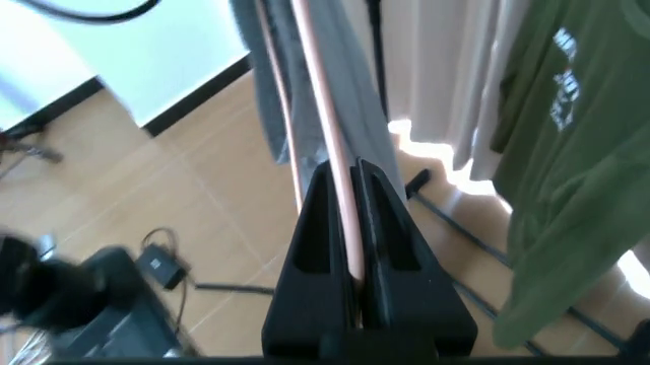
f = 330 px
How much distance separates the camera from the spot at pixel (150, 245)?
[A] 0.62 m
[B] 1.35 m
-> [B] 1.35 m
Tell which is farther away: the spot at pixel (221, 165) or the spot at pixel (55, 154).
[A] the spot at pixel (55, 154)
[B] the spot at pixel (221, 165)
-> [A] the spot at pixel (55, 154)
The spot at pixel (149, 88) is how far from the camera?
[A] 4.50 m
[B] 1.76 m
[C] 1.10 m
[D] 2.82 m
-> [B] 1.76 m
